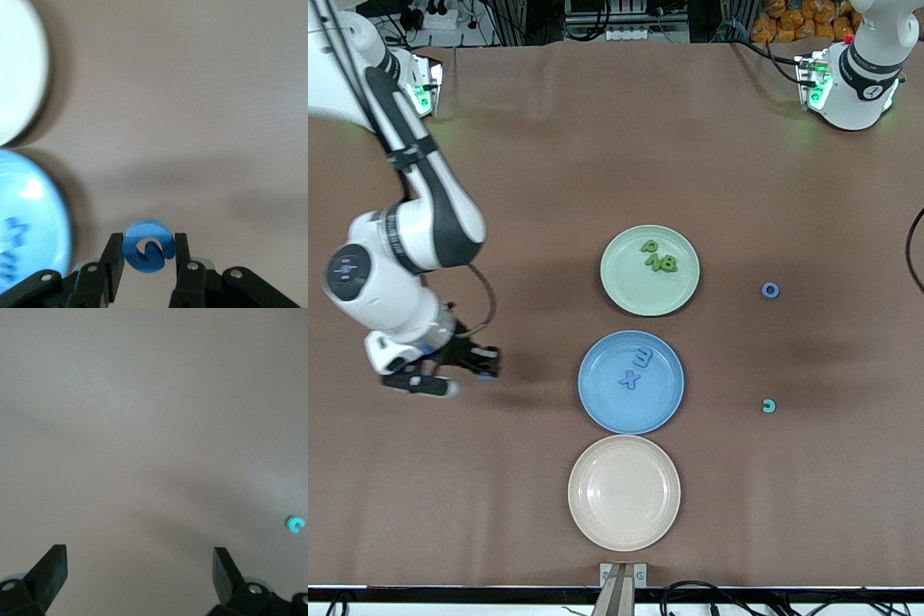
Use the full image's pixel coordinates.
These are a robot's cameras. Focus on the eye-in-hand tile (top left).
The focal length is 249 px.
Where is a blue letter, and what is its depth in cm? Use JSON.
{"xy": [148, 247], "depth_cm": 14.5}
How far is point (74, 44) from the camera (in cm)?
27.7
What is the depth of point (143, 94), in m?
0.259
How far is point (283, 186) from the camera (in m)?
0.228
